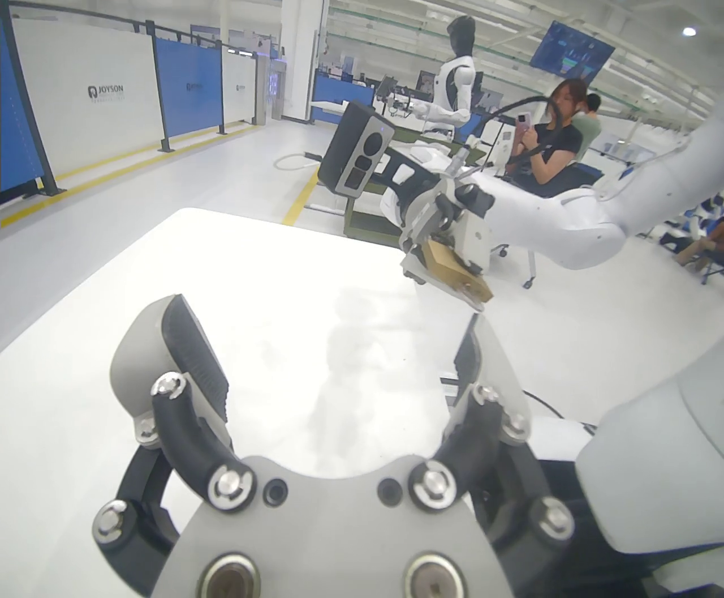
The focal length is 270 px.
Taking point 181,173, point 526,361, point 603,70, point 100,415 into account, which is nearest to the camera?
point 100,415

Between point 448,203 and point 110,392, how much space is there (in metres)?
0.406

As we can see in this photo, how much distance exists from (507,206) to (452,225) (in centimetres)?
24.6

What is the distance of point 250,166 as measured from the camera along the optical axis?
3027 millimetres

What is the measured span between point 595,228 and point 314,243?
0.528 meters

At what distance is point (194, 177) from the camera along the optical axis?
245.6cm

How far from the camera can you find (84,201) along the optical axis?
1769mm

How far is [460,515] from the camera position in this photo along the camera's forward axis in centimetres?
5.2

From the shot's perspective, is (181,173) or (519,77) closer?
(181,173)

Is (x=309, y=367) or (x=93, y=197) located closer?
(x=309, y=367)

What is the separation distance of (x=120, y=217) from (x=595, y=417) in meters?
2.943

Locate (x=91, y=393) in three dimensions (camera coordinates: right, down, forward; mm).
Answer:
(-288, 106, 294)

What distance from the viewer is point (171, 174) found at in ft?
7.900

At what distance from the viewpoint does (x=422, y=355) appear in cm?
45.0

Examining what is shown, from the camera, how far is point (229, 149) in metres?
3.366

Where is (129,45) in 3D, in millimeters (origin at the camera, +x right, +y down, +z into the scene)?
(-1811, -2185, 2047)

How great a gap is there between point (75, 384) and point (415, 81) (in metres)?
6.063

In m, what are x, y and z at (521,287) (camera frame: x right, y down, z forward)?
(1.387, -0.114, 2.054)

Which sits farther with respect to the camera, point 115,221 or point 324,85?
point 324,85

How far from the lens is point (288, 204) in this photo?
2428mm

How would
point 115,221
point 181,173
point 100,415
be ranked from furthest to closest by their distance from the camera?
point 181,173, point 115,221, point 100,415

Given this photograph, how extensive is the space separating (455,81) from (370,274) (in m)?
2.130

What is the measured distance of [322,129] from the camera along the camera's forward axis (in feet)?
16.168
